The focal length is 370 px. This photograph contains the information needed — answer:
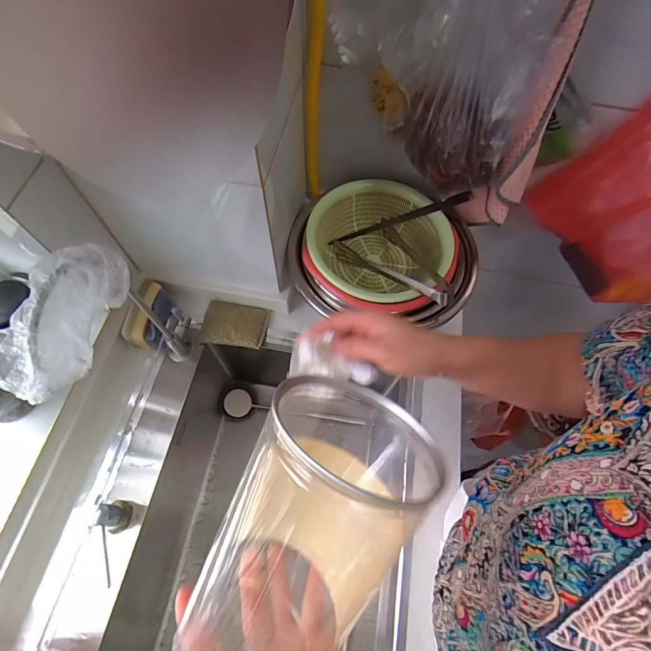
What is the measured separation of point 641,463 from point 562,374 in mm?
166

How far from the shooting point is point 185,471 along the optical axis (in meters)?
0.76

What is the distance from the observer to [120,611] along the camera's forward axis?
0.65 meters

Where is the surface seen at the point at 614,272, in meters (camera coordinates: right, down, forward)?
(0.524, -0.096, 0.664)

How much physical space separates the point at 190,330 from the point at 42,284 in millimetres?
334

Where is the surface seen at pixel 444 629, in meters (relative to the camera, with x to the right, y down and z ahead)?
(0.133, 0.341, 0.410)

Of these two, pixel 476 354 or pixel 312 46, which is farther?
pixel 312 46

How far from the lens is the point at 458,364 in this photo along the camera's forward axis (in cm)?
34.2

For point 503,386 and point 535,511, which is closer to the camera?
point 535,511

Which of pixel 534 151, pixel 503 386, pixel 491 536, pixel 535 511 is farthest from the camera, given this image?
pixel 534 151

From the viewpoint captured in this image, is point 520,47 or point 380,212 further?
point 380,212

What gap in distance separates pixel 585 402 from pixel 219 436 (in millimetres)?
664

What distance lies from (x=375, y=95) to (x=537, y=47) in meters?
0.23

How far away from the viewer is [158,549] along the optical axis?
693mm

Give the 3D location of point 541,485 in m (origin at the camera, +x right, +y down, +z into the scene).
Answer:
(0.152, 0.112, 0.258)

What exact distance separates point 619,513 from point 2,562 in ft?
2.23

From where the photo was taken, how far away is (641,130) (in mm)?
487

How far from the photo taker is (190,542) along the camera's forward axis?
70.3 centimetres

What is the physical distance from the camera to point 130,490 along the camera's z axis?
0.72m

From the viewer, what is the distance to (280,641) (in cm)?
27.4

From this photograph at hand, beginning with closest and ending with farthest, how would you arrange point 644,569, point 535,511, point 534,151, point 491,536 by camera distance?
point 644,569
point 535,511
point 491,536
point 534,151

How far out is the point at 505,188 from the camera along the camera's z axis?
1.678 feet

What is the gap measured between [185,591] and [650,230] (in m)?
0.74
